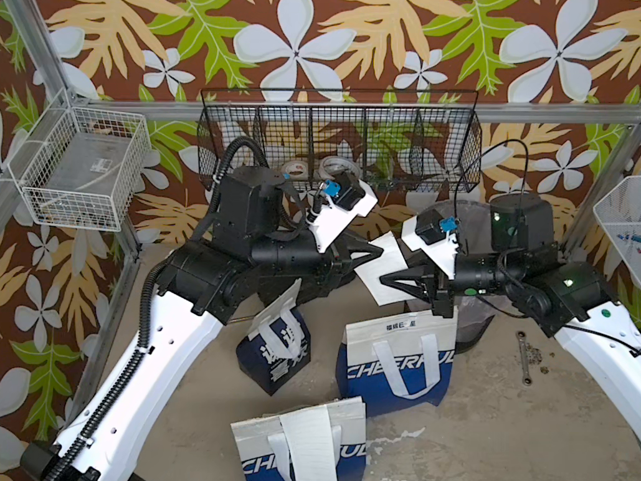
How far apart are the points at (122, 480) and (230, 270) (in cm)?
22.3
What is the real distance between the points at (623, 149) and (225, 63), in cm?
87.8
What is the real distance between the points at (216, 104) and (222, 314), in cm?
62.9
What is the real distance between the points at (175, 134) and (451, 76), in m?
0.596
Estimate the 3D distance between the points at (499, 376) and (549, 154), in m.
0.522
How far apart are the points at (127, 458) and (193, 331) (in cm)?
13.1
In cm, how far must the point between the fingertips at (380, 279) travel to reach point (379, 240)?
7.5
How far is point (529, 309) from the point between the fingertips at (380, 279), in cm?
21.0
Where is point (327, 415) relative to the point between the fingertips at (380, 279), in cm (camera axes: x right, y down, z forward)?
-7.7, 20.0, 1.3
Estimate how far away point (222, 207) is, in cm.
47.7
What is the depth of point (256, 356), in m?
0.861
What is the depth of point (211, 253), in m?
0.480
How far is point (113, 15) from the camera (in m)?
0.825
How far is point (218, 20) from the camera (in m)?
0.828
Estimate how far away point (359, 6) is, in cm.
81.8
